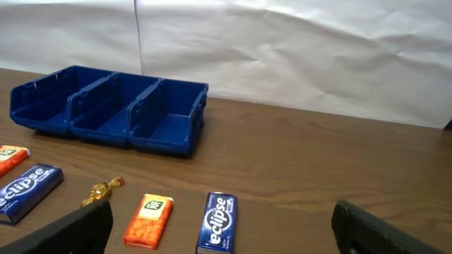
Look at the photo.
Relative to the gripper's fingertips, what are the x, y and z of the blue pack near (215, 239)? Camera axes x right, y down, z forward; units centimetres. [-1.0, 8.5, 14.1]
